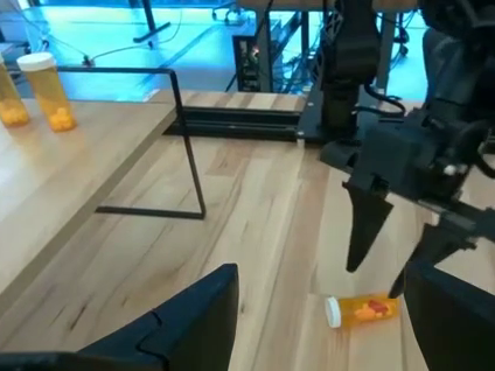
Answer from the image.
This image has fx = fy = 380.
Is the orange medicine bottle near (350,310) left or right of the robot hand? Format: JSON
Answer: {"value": "right"}
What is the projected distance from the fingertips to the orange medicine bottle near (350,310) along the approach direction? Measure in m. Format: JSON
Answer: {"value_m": 0.193}
